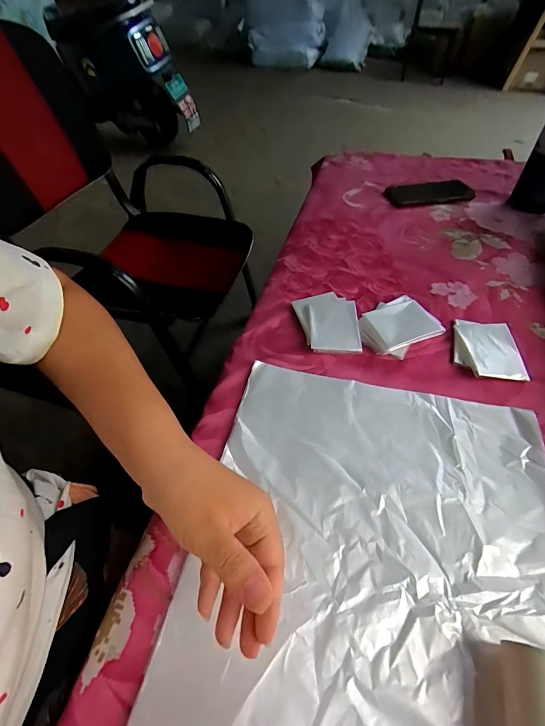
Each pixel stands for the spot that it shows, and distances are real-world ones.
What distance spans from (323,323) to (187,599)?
32.3cm

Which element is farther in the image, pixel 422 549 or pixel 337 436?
pixel 337 436

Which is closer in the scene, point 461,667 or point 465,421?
point 461,667

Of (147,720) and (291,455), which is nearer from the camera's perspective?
(147,720)

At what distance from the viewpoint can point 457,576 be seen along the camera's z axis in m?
0.271

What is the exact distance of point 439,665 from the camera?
0.784ft

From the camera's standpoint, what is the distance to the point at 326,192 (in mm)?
678

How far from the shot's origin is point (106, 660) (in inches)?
9.92

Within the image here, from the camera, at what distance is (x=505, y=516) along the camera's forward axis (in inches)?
11.73

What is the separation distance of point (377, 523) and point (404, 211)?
557 mm

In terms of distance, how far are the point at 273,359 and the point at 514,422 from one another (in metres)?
0.269

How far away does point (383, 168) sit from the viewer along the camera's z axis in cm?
71.0

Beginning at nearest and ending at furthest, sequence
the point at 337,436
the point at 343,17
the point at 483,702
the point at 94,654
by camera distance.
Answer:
the point at 483,702, the point at 94,654, the point at 337,436, the point at 343,17

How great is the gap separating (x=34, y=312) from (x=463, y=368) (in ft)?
1.431

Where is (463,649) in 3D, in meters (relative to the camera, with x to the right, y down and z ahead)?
(0.137, 0.206, 0.244)

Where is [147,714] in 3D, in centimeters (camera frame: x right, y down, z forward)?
(-8.5, 23.8, 22.9)

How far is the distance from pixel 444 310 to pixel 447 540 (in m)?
0.304

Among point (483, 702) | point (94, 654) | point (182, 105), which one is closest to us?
point (483, 702)

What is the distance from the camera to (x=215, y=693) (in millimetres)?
234

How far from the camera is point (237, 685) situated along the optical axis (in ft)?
0.775

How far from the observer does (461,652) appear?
243mm

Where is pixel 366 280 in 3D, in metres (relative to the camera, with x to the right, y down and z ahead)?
(0.141, -0.125, 0.510)

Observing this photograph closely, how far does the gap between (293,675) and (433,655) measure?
101mm
